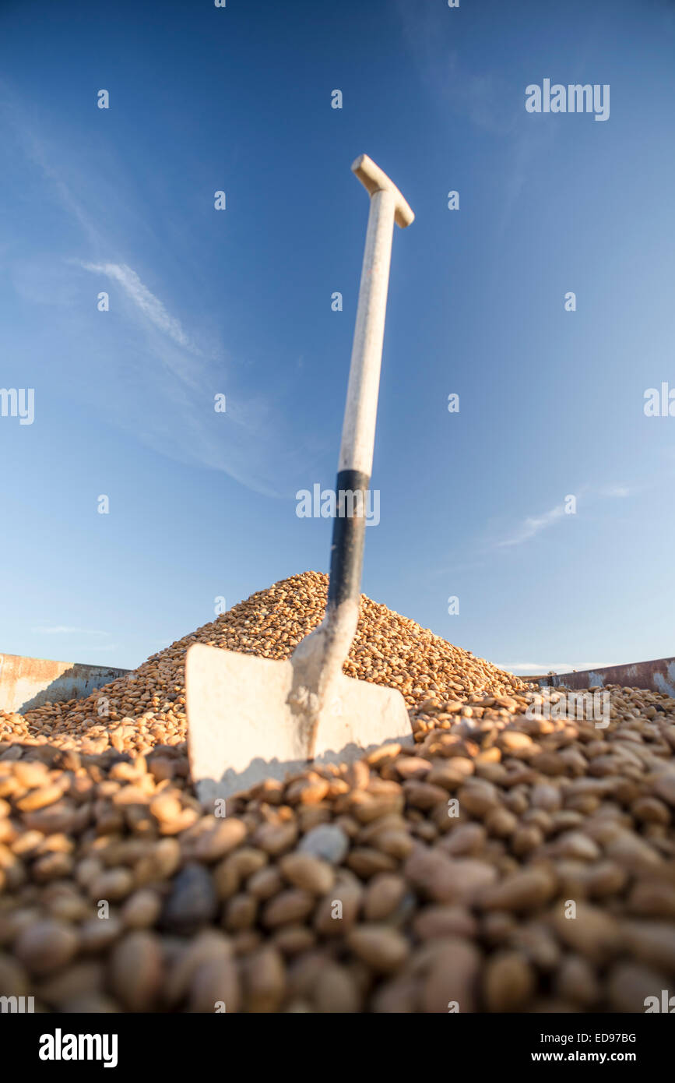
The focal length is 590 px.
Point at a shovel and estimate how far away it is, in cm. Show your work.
Position in the image: (310, 685)
Edge pixels: (266, 777), (402, 197)
Apparent size = √((402 − 266)² + (777 − 197)²) = 596 px
True size ≈ 88.5 cm
Depth = focal length × true size / apparent size = 590 × 88.5 / 596 = 87.6 cm
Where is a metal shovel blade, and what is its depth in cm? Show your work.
Position in the image: (269, 724)
Edge pixels: (188, 717), (408, 721)
Apparent size = √((408 − 188)² + (721 − 717)²) = 220 px
True size ≈ 30.9 cm
Depth = focal length × true size / apparent size = 590 × 30.9 / 220 = 82.9 cm
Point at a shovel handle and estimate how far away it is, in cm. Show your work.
Position in the image: (363, 385)
Edge pixels: (330, 615), (378, 167)
Apparent size = √((378 − 330)² + (615 − 167)²) = 451 px
True size ≈ 71.8 cm
Depth = focal length × true size / apparent size = 590 × 71.8 / 451 = 93.9 cm
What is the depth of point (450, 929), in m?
0.446
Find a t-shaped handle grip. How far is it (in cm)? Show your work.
Position in the image: (382, 184)
Edge pixels: (357, 158), (411, 221)
Apparent size = √((411 − 357)² + (221 − 158)²) = 83 px
True size ≈ 14.6 cm
Depth = focal length × true size / apparent size = 590 × 14.6 / 83 = 103.8 cm
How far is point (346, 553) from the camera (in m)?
0.898
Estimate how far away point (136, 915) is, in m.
0.471
